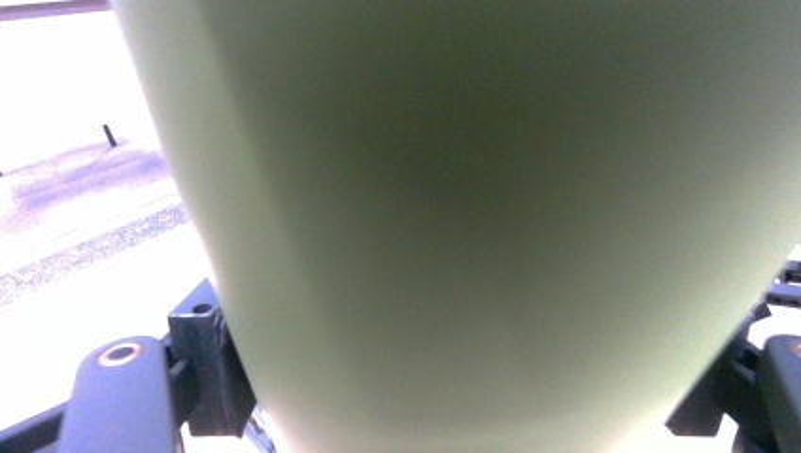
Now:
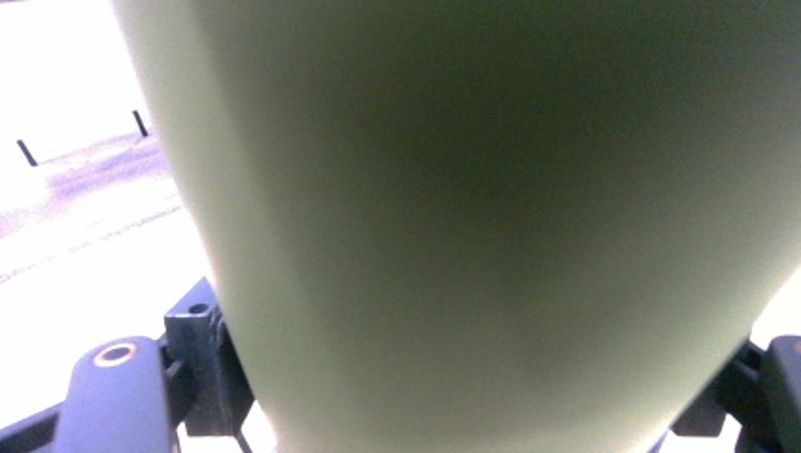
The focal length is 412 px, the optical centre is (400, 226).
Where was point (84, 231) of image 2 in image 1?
[56, 241]
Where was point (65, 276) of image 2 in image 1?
[96, 280]
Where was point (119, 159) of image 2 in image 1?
[88, 169]
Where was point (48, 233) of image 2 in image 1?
[18, 244]
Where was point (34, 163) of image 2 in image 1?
[1, 173]
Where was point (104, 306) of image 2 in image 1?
[131, 300]
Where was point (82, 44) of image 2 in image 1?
[53, 61]
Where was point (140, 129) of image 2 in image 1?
[109, 139]
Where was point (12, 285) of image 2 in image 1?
[57, 287]
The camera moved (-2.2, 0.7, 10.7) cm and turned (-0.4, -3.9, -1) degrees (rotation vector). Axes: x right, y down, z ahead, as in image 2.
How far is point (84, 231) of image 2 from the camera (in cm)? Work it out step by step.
In image 1: (56, 241)
Lens distortion: small
Corrected for the turn = (56, 241) rotated by (0.4, 3.9, 1) degrees = (101, 232)
Shift in x = 101 − 84 = 17 px
Pixels from centre = 101 − 400 = -299 px
Depth = (focal length × move right − pixels from centre × move ahead) / shift = (412 × (-2.2) − (-299) × 10.7) / 17 = (-906.4 − (-3199.3)) / 17 = 2292.9 / 17 = 134.9 cm
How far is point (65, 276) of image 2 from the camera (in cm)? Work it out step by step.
In image 1: (96, 280)
Lens distortion: small
Corrected for the turn = (96, 280) rotated by (0.4, 3.9, 1) degrees = (137, 270)
Shift in x = 137 − 65 = 72 px
Pixels from centre = 137 − 400 = -263 px
Depth = (focal length × move right − pixels from centre × move ahead) / shift = (412 × (-2.2) − (-263) × 10.7) / 72 = (-906.4 − (-2814.1)) / 72 = 1907.7 / 72 = 26.5 cm
